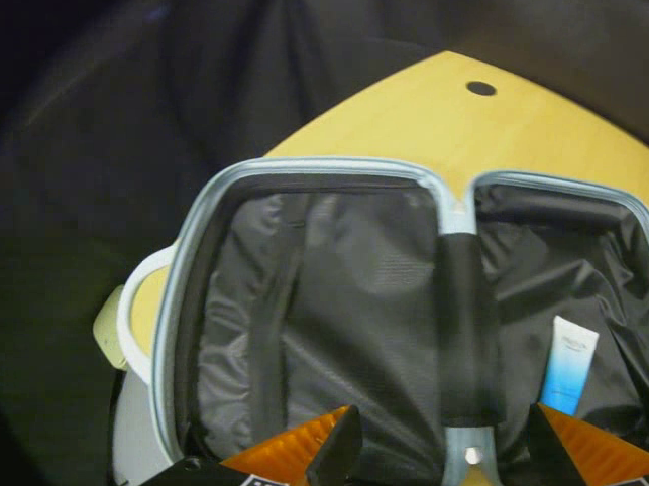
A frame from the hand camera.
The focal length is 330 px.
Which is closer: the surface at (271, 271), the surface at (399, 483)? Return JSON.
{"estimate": "surface at (399, 483)"}
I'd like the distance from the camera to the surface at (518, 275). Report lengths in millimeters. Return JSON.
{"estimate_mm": 256}
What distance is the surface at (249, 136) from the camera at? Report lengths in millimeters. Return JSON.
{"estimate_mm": 803}
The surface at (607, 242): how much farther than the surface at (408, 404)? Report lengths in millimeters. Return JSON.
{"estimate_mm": 67}
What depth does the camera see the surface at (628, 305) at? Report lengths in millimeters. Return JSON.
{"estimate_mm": 208}
